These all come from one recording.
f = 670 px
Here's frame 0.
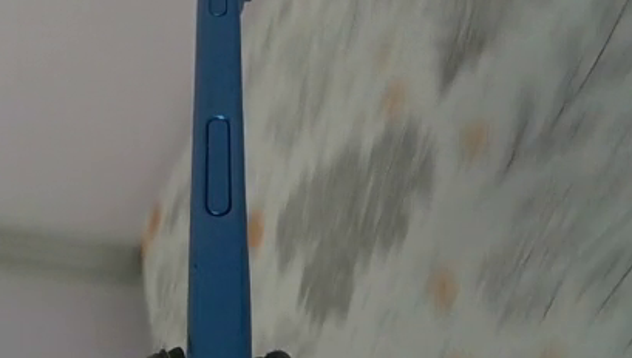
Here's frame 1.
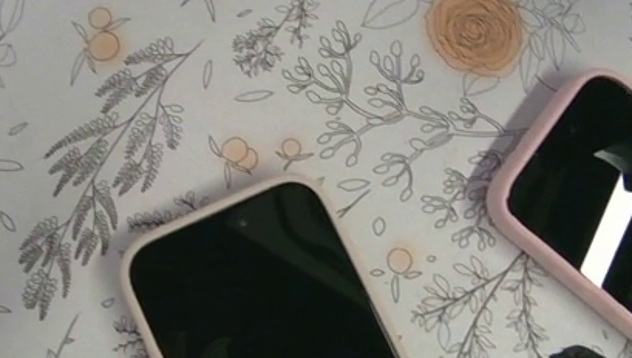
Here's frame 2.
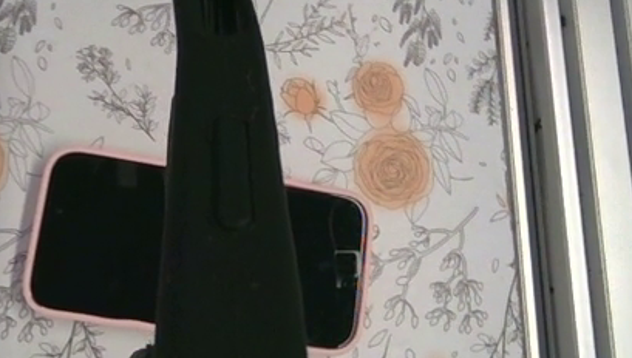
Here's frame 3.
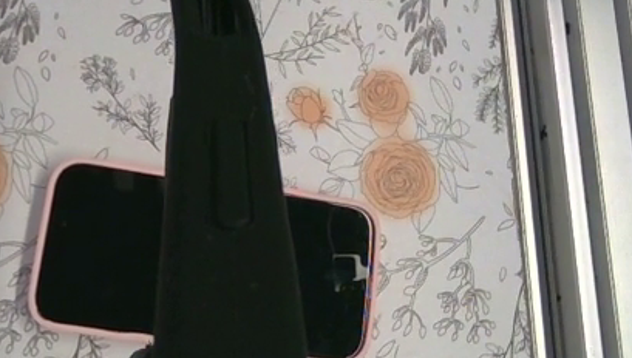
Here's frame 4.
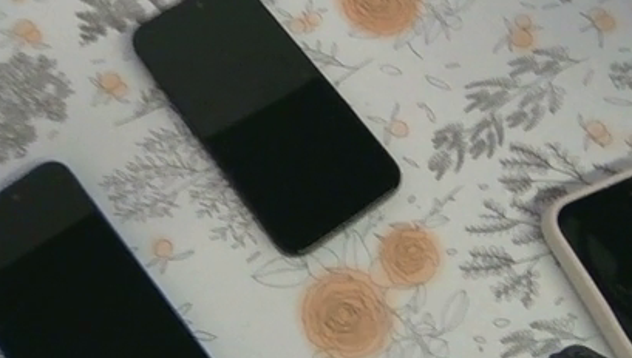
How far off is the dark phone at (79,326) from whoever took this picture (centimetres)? 28.4
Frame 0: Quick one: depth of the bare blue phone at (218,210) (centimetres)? 9.1
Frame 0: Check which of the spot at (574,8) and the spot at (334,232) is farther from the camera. spot at (334,232)
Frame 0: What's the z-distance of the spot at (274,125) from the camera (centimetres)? 42.8
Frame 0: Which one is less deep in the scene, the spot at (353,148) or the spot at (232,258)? spot at (232,258)
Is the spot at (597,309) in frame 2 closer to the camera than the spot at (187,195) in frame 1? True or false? False.
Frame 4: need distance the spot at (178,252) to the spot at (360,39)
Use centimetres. 15.0
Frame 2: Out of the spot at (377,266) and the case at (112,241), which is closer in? case at (112,241)
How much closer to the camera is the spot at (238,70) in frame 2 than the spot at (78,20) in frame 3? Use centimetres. 21.4
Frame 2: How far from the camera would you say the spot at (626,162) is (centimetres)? 37.2
